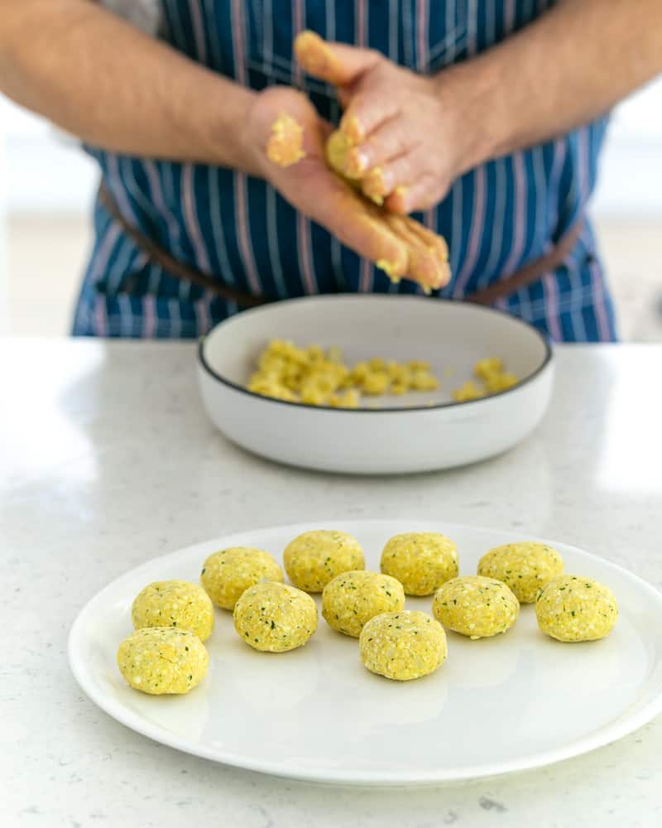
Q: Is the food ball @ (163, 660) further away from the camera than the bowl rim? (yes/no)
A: no
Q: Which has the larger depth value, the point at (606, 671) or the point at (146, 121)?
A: the point at (146, 121)
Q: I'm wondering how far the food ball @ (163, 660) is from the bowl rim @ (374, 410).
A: 11.6 inches
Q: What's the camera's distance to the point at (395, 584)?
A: 41.2 inches
